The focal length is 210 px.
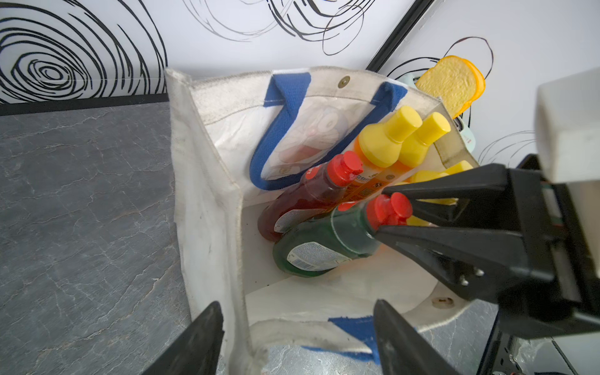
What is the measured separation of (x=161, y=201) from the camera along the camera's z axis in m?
0.306

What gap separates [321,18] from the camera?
46.2cm

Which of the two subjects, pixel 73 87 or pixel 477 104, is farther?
pixel 477 104

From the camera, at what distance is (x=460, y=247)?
0.127 metres

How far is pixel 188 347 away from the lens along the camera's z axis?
0.067 meters

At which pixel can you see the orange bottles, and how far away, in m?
(386, 143), 0.235 m

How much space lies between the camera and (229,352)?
9.7cm

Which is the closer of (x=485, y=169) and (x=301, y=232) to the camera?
(x=485, y=169)

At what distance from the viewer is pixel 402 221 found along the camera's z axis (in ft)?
0.529

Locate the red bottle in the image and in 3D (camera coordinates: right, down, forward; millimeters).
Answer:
(302,198), at (6, 9, 242)

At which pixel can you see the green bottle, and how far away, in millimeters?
[324,240], 213 millimeters

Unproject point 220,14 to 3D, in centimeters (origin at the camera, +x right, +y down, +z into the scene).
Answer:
(-13.1, -27.8, 35.4)

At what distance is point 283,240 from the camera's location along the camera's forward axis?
0.271m

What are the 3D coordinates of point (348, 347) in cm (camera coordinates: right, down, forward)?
(2.5, 7.3, 10.4)

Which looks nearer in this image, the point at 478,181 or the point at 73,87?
the point at 478,181

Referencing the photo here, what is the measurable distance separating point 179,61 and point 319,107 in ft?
1.022

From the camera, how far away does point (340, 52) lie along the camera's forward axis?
579 millimetres

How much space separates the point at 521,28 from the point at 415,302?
0.638 meters

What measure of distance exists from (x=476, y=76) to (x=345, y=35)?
0.309 meters

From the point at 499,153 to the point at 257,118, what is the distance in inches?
26.07
